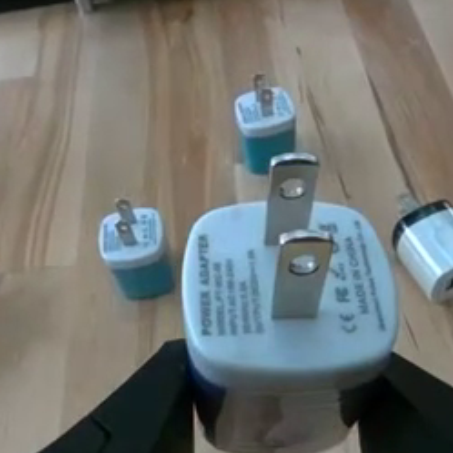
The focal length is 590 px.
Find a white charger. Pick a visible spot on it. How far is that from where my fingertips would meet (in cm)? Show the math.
Where the fingertips would meet: pixel (275, 381), depth ≈ 11.0 cm
White charger: pixel (288, 301), depth ≈ 7.5 cm
Ahead = object depth − fingertip depth = 7.5 − 11.0 = -3.5 cm
Right of the fingertips ≈ -0.2 cm
Down from the fingertips ≈ -1.6 cm
Straight-line distance = √(ahead² + right² + down²) = √((-3.5)² + (-0.2)² + (-1.6)²) = 3.9 cm
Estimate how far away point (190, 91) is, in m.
0.384
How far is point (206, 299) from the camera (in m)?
0.079
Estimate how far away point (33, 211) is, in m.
0.341
